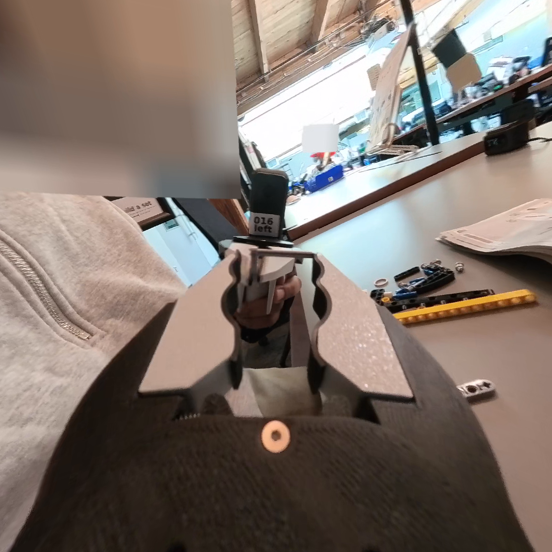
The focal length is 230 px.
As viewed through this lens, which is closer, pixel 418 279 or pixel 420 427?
pixel 420 427

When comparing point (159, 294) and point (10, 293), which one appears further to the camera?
point (159, 294)

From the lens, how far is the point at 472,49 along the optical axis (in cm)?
468.5

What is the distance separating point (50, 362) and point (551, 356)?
11.42 inches

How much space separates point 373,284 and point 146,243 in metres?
0.278

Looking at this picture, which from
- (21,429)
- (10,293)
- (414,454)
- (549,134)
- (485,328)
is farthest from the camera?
(549,134)

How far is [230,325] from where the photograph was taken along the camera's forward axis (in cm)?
8.2

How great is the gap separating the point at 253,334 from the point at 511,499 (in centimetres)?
22.1

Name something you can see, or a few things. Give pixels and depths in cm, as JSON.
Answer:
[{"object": "black beam", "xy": [430, 297], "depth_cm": 21.7}, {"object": "long yellow beam", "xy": [469, 308], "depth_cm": 18.9}]

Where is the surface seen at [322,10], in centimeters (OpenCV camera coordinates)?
(79.9, -451.7, 393.9)

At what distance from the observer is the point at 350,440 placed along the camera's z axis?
0.050 meters

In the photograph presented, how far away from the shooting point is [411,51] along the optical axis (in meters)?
1.221

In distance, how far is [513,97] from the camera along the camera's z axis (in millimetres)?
1703

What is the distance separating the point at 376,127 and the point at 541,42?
6982mm

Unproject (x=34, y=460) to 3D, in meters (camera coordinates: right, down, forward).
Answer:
(-0.106, 0.081, 0.105)

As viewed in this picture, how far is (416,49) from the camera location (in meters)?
1.202

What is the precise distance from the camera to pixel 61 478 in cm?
4.8

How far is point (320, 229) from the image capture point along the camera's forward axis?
715mm
